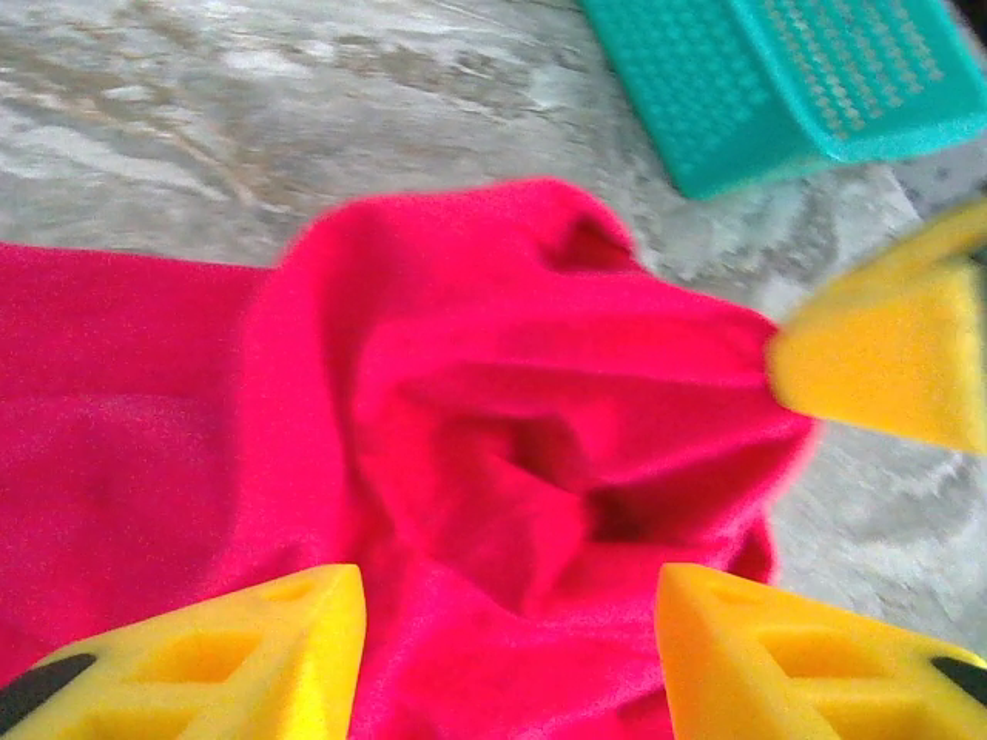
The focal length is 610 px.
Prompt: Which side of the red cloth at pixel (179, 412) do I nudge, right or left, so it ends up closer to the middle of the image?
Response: Left.

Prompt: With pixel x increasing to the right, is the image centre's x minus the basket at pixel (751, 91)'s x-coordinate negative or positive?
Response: Negative.

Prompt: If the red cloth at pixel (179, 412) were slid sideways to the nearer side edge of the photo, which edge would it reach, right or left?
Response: Left.

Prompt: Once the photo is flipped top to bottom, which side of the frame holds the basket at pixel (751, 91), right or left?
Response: Right.

